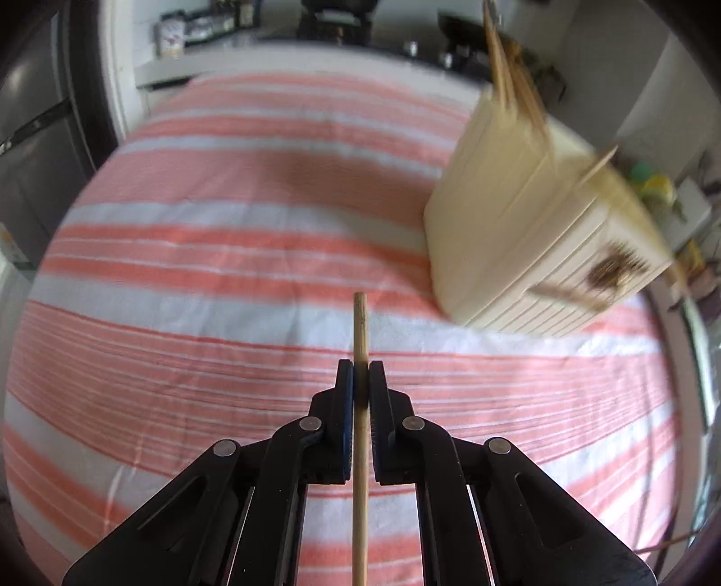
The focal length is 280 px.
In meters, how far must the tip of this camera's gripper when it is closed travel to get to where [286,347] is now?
0.04

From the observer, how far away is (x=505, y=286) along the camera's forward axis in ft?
0.44

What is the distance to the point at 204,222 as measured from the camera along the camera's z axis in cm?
17.4

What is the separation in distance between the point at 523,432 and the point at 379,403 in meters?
0.13

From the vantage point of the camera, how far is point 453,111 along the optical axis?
1.368 feet

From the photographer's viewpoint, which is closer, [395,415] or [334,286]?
[395,415]

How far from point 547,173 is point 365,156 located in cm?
20.5

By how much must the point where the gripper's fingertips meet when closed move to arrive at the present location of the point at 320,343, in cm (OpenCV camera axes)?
(-2.1, -1.0, 2.2)

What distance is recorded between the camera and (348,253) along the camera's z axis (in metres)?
0.19

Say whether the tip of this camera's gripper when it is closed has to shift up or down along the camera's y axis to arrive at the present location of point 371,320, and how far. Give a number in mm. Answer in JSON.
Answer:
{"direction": "up", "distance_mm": 22}

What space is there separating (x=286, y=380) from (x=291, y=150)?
211 millimetres

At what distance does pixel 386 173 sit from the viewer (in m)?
0.25

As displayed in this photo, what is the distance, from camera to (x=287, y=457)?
0.06 m

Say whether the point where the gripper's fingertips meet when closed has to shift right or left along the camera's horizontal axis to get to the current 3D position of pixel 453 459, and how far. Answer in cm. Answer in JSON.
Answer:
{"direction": "right", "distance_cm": 2.4}

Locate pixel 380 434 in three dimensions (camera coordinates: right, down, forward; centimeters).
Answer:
(0.7, 4.0, 7.6)

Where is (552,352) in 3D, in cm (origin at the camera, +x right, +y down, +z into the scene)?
(16.2, 4.5, 18.8)

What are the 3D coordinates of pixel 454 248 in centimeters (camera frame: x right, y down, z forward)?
(5.9, -3.0, 16.1)

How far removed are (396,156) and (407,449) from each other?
279 mm

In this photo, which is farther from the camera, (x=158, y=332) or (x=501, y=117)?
(x=158, y=332)

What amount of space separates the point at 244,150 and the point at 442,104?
1.354 feet

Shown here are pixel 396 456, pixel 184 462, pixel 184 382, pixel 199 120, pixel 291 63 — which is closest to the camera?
pixel 396 456

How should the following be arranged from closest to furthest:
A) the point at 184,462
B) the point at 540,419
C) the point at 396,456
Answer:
1. the point at 396,456
2. the point at 184,462
3. the point at 540,419

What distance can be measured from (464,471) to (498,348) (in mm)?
135

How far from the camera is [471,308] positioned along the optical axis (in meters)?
0.16

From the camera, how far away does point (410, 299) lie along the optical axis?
181 millimetres

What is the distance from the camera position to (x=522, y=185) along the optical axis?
0.333 ft

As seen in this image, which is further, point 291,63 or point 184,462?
point 291,63
